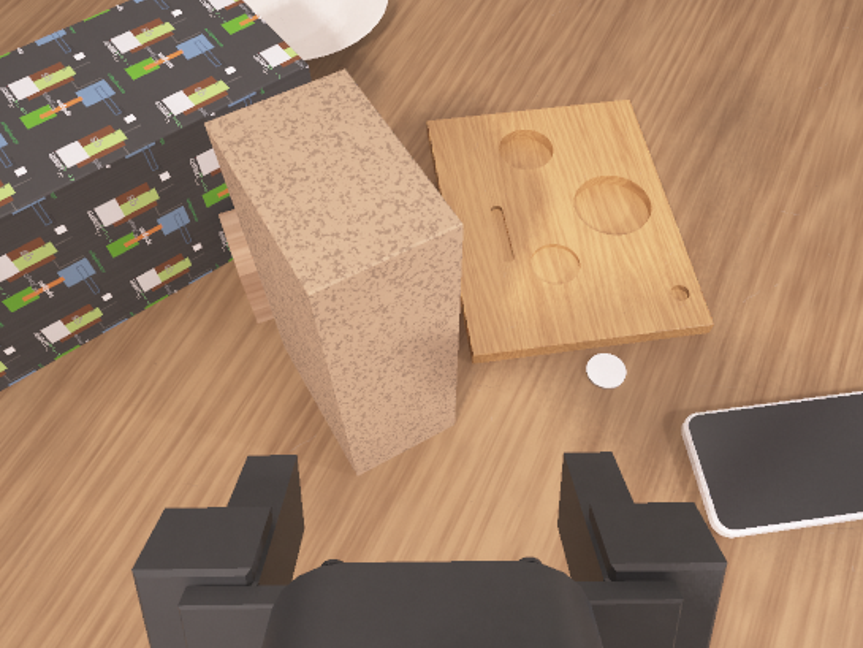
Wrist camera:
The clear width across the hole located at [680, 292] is 0.4 inches.
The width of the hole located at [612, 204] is 1.9 inches.
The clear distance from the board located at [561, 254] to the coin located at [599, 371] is 0.2 inches.
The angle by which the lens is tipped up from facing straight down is 33°.
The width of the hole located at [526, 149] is 1.4 inches.
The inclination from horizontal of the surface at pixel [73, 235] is 90°.
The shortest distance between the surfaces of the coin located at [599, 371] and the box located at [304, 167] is 3.3 inches.
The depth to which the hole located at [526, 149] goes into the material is 0.3 inches.
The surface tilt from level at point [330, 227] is 0°.
